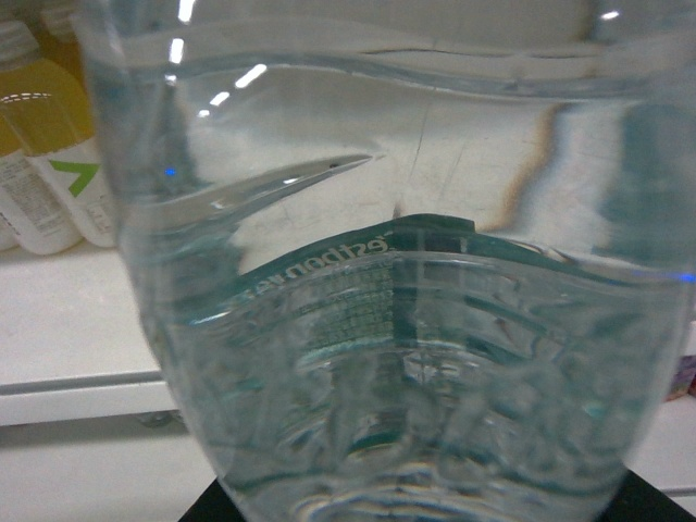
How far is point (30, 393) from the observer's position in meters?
0.309

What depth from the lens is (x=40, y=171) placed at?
356 millimetres

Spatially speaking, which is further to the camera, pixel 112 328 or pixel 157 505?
pixel 157 505

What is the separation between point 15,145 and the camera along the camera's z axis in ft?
1.137

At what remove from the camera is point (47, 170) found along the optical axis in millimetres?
353

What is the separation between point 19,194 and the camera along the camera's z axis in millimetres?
365

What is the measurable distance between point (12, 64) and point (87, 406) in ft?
0.803

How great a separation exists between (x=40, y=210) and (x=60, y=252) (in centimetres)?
6.1

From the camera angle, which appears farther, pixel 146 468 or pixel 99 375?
pixel 146 468

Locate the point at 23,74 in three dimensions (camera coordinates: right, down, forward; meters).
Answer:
(-0.233, -0.139, 0.302)

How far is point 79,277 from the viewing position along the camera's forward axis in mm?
397

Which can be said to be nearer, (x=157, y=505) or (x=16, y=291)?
(x=16, y=291)

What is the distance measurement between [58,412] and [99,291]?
0.106m

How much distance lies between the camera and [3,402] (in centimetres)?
31.3

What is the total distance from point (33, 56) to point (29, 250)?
0.195m

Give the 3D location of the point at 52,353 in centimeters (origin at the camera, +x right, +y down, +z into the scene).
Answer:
(-23.5, 6.3, 33.3)

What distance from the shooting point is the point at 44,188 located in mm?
373
